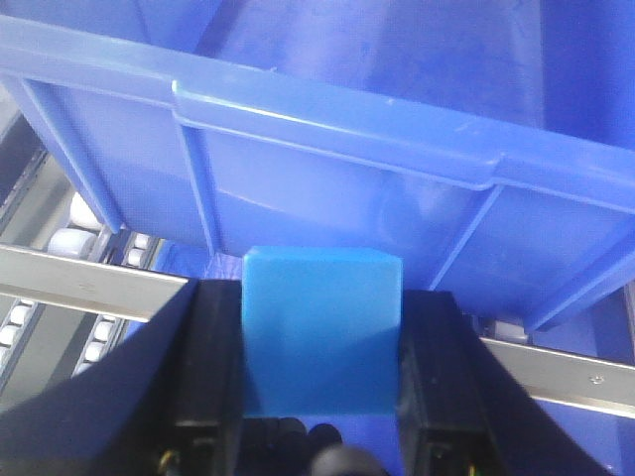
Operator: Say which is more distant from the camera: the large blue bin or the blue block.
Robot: large blue bin
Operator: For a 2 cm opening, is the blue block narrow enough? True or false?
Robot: false
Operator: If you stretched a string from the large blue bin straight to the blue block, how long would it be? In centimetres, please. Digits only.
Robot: 9.4
